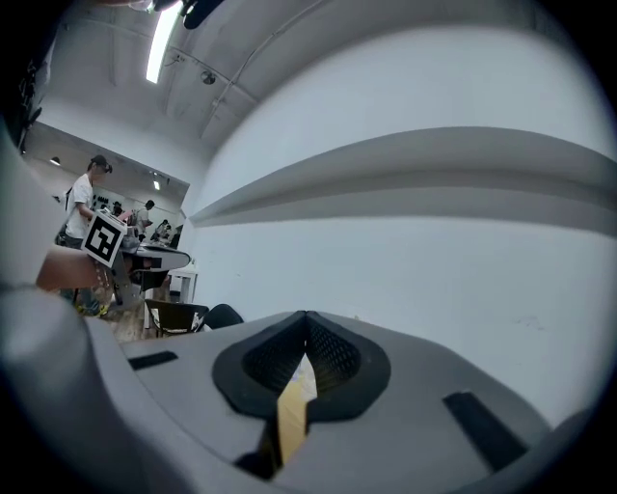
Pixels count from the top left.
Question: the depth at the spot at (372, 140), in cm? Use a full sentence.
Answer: The z-distance from the camera to the spot at (372, 140) is 31.5 cm.

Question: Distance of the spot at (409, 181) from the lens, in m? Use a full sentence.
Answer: From where the picture was taken, the spot at (409, 181) is about 0.384 m away.

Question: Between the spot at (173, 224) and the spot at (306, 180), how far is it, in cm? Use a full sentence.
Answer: A straight line from the spot at (306, 180) to the spot at (173, 224) would be 581.0 cm long.

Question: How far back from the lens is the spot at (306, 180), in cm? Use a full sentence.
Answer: The camera sees the spot at (306, 180) at a depth of 58.3 cm.

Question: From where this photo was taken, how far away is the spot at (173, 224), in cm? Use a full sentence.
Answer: The spot at (173, 224) sits 397.8 cm from the camera.

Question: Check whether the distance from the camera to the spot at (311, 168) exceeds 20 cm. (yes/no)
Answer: yes

